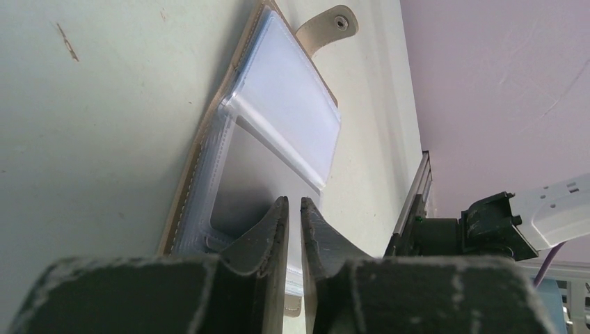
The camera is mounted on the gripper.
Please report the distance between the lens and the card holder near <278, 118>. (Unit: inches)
6.3
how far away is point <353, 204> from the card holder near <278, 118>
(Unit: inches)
5.8
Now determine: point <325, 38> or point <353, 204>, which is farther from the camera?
point <353, 204>
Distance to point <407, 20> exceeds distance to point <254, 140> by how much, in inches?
19.6
